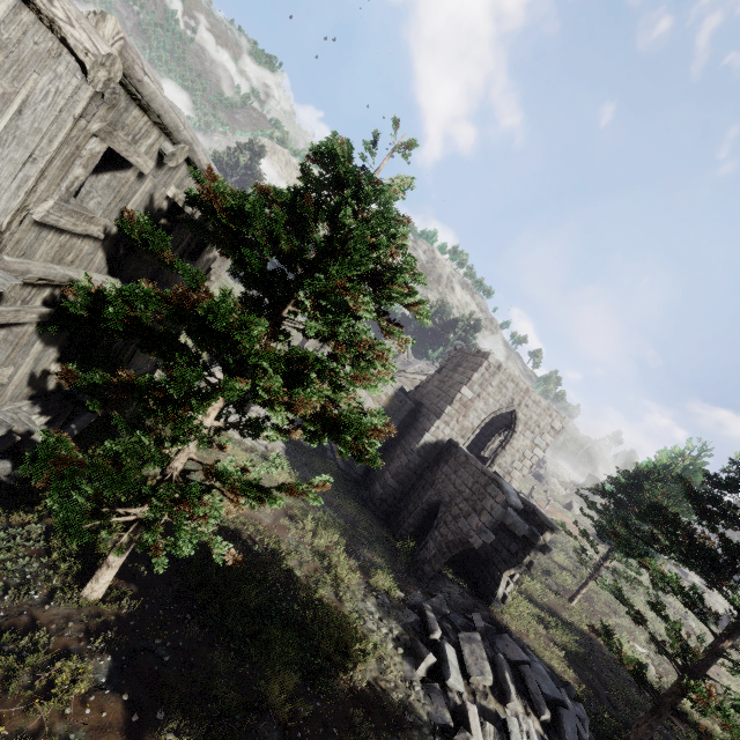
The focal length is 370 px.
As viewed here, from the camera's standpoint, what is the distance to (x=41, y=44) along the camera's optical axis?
3797 millimetres

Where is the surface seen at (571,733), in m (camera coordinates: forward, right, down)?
(9.32, 5.08, 9.16)

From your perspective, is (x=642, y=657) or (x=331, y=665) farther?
(x=642, y=657)

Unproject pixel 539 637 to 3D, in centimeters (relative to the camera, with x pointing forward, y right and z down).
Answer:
(1431, 655, 1035)

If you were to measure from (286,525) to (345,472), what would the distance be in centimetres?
656

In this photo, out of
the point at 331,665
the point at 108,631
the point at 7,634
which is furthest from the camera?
the point at 331,665

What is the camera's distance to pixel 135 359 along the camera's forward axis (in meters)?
10.5

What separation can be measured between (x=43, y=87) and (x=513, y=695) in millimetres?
14366

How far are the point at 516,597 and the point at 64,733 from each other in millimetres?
15880

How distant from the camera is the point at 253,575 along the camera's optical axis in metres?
9.87

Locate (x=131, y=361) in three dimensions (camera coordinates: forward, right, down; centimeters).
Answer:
(986, -636, -23)

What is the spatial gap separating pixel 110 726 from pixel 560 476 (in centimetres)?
8871

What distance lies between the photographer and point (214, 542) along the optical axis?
7016 mm

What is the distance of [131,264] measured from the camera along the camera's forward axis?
282 inches

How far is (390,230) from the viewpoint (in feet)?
20.1

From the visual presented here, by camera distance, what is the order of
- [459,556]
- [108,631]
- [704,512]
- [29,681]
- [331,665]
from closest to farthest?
[29,681], [108,631], [331,665], [704,512], [459,556]

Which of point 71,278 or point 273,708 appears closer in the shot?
point 71,278

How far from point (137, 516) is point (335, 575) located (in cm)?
711

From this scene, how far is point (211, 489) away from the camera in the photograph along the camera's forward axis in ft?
27.9

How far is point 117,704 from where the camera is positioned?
5672 millimetres

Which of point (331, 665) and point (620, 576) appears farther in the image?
point (620, 576)

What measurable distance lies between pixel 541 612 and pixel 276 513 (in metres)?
13.0

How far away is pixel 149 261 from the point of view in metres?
7.75
